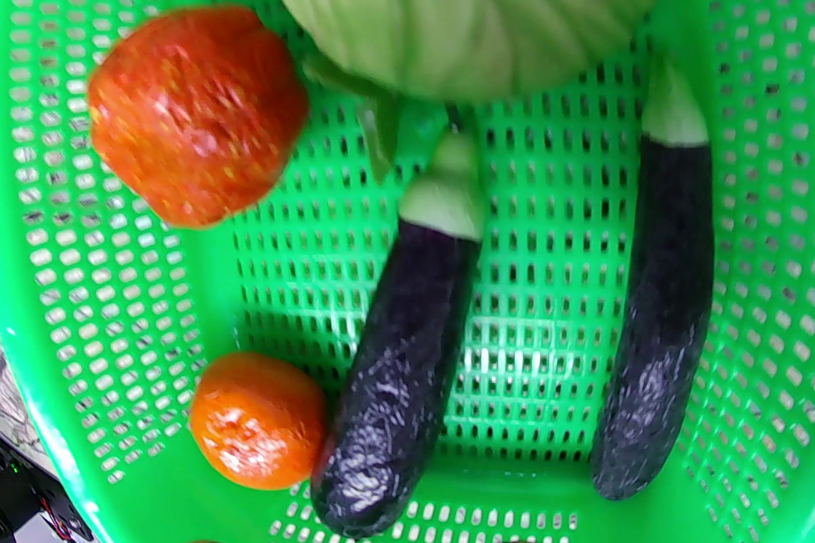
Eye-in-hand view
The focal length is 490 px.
The vertical direction in the image that takes the gripper away from the eggplant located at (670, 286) is down.
For the eggplant to line up with the gripper, a person would need to move it in this view to the left.
Moving the cabbage over to the eggplant requires a horizontal shift in the frame to the right.
The way the cabbage must go, vertically in the frame, to land at the eggplant is down.
depth from camera, the eggplant vs the cabbage: farther
